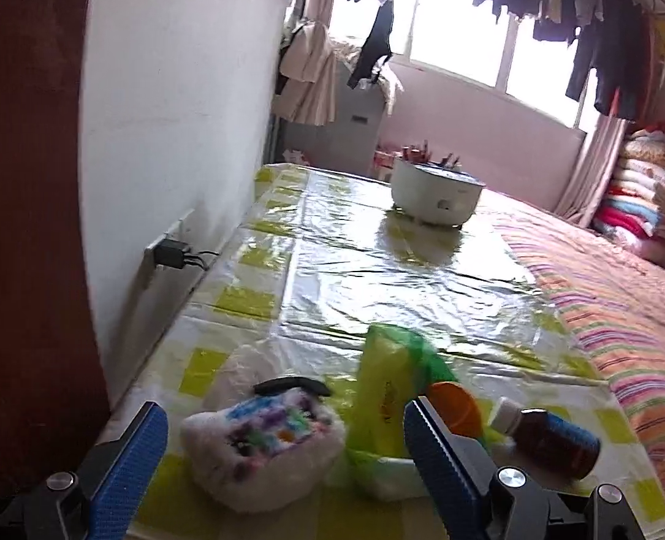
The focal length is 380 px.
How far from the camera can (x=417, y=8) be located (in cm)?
218.5

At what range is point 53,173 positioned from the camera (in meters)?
0.15

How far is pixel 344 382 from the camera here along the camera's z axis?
0.31 m

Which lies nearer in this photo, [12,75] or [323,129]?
[12,75]

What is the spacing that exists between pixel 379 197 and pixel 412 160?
14.2 cm

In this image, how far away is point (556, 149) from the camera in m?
2.56

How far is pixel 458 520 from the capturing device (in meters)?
0.07

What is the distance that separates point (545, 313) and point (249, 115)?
111.9 cm

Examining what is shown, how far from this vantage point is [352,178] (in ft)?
3.36

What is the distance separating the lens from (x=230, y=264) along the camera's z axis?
0.45 meters

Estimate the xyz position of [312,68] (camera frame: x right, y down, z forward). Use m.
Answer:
(-0.066, -0.916, 1.534)

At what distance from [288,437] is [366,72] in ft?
6.48

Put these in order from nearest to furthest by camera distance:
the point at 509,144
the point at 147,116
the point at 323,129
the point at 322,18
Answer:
the point at 147,116, the point at 322,18, the point at 323,129, the point at 509,144

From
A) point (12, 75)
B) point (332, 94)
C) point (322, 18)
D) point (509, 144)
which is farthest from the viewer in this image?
point (509, 144)

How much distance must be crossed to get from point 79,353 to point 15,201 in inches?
4.81

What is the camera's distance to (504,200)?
54.80 inches

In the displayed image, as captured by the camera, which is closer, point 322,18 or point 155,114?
point 155,114

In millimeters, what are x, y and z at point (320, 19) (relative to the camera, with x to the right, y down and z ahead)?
(-18, -1176, 1486)

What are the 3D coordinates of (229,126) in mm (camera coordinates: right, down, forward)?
(-289, -425, 1018)

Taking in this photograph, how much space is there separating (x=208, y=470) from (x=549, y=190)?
3.24 m

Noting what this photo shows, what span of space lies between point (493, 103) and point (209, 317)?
284.9 centimetres

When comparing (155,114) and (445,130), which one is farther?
(445,130)

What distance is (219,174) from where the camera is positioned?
103.7 cm
